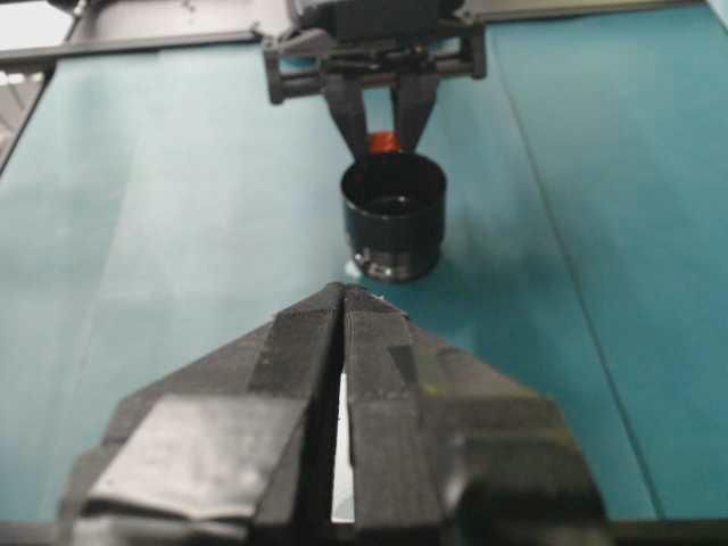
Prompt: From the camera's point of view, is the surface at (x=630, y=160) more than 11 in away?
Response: yes

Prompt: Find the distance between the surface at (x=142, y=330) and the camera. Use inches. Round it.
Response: around 19 in

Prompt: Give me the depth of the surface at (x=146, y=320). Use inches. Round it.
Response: around 20 in

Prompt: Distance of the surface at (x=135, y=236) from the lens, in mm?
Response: around 563 mm

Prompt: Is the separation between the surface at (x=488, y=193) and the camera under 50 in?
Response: yes

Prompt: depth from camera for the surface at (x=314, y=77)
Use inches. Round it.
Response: around 19 in

